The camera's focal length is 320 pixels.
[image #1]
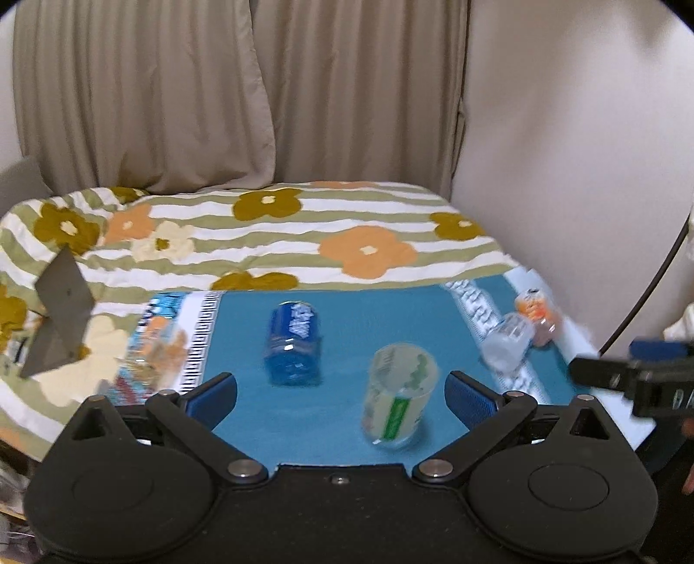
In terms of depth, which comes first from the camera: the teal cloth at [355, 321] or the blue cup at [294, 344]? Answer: The blue cup
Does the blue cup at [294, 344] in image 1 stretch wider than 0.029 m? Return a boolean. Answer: True
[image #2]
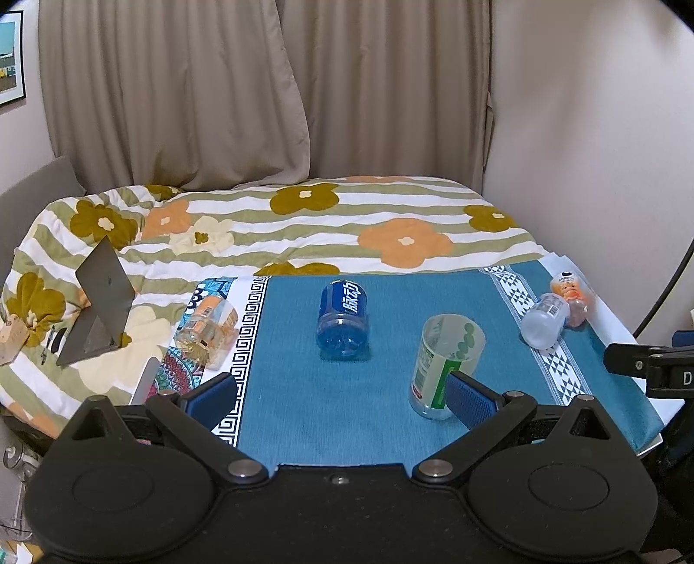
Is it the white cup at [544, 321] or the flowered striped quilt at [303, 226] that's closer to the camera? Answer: The white cup
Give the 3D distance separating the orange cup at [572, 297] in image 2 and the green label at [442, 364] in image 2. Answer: ~0.300 m
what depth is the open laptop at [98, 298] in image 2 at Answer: ~0.600 m
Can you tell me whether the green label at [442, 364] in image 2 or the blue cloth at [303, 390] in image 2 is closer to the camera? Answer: The green label
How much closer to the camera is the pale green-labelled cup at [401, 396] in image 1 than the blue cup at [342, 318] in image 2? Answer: 0.115 m
